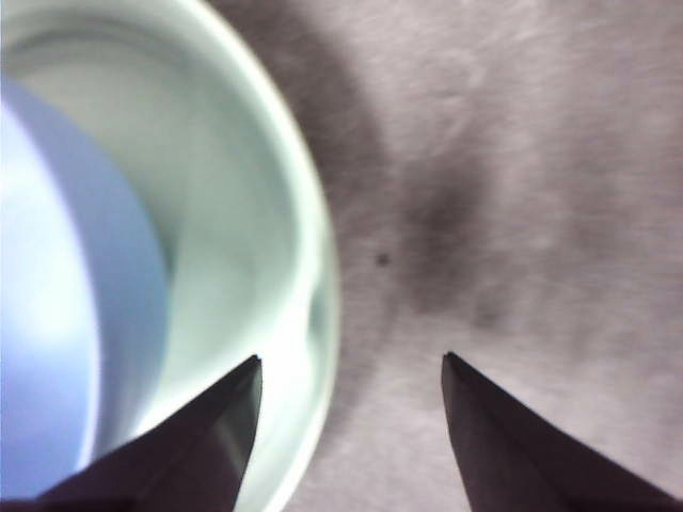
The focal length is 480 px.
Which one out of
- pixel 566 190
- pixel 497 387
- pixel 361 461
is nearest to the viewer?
pixel 497 387

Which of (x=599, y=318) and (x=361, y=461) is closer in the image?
(x=599, y=318)

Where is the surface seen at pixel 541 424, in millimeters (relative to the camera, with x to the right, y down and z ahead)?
(34, 30, 86)

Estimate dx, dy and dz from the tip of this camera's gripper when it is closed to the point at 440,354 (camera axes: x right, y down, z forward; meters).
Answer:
(0.025, -0.001, 0.016)

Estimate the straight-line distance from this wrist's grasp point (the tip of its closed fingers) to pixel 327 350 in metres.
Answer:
0.025

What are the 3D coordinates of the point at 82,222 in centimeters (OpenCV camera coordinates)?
(-5.4, -0.7, 9.8)

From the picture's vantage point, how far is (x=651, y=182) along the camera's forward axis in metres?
0.121

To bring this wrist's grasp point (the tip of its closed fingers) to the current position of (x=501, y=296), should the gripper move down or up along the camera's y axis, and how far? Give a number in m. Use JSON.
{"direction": "up", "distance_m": 0.018}

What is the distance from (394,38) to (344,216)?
51mm

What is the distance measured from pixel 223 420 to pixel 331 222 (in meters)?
0.068

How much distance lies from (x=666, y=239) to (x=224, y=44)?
119mm

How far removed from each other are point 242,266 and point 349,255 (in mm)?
35

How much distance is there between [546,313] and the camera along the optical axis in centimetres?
13.1

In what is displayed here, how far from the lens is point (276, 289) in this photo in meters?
0.150

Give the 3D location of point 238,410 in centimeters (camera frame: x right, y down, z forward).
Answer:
(-2.3, 3.3, 10.1)

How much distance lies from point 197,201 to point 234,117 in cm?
2.9

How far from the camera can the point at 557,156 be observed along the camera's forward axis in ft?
0.414

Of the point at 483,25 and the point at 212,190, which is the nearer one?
the point at 483,25

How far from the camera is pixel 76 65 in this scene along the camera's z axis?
0.524ft

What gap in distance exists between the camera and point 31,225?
6.27 inches

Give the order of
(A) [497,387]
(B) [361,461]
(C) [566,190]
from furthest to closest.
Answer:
1. (B) [361,461]
2. (C) [566,190]
3. (A) [497,387]

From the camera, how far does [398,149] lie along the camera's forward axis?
0.136 metres

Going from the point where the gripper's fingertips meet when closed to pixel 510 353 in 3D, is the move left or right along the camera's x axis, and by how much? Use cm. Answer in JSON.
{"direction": "right", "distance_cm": 4.4}

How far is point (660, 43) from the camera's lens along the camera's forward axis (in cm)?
11.8

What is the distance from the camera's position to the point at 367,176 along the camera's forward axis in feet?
0.456

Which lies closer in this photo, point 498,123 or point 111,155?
point 498,123

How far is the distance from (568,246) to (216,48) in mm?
117
